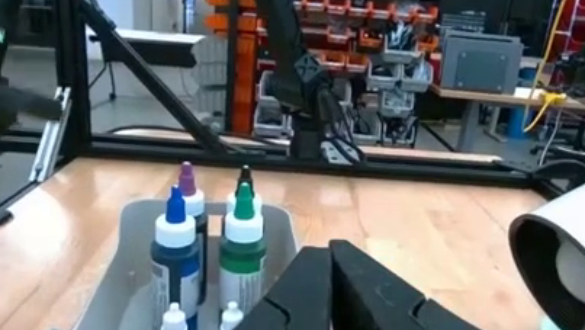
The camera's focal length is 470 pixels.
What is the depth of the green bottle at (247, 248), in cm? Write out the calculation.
Physical size ≈ 3.1 cm
Edge pixels: (221, 248), (264, 248)
Apparent size = 264 − 221 = 43 px
Distance = focal length × physical size ÷ apparent size = 470 × 3.1 ÷ 43 = 33.9 cm
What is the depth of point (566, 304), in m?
0.34
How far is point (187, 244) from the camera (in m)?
0.32
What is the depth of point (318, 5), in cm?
209.0
